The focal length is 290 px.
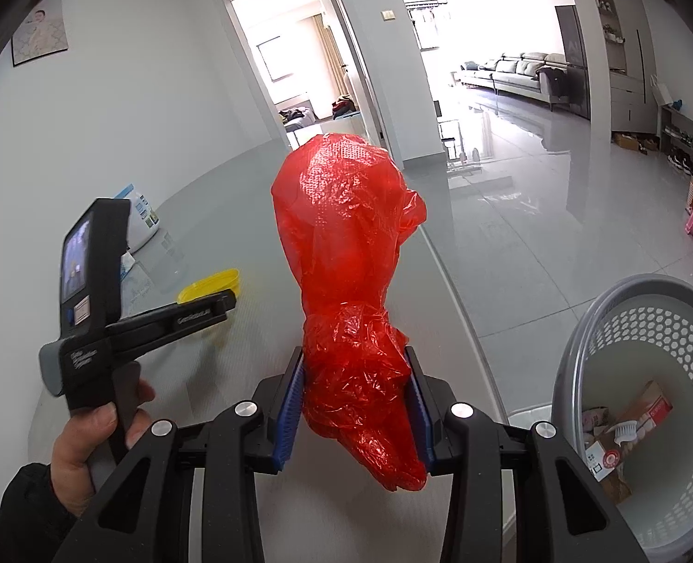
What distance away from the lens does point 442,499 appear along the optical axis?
0.11m

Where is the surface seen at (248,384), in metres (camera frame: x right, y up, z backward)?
(-0.078, -0.081, -0.205)

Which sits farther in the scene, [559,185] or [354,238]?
[559,185]

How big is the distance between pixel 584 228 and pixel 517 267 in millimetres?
590

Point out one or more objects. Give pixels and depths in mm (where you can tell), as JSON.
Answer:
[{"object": "crumpled red plastic bag", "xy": [352, 262], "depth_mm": 107}, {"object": "grey perforated basket", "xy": [635, 388]}]

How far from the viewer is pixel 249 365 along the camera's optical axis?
0.22 m

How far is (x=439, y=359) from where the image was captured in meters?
0.17

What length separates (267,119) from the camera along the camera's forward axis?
191.4cm

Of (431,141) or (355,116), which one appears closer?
(431,141)

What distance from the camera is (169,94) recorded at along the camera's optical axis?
113.1cm

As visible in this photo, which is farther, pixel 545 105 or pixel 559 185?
pixel 545 105

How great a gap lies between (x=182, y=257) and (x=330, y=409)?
1.493ft

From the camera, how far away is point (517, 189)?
1591mm

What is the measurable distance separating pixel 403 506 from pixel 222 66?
8.007ft

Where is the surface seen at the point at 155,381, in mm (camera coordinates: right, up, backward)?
(-203, -103, -238)

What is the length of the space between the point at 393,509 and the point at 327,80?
612.9 cm

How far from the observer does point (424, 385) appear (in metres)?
0.09

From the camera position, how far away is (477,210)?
154.6 centimetres
